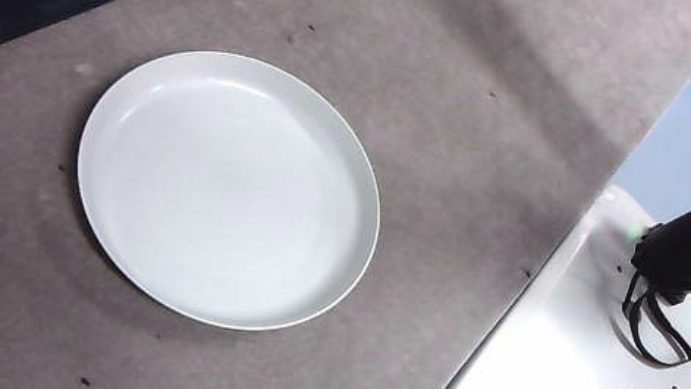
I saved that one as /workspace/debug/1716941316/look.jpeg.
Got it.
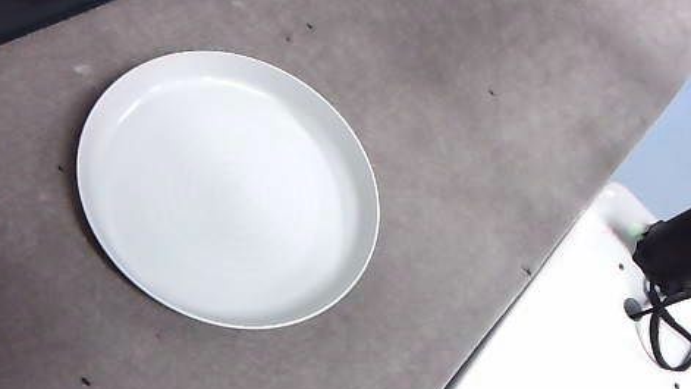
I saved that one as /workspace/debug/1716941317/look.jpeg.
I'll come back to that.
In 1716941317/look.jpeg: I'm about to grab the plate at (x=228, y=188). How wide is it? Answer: 7.4 inches
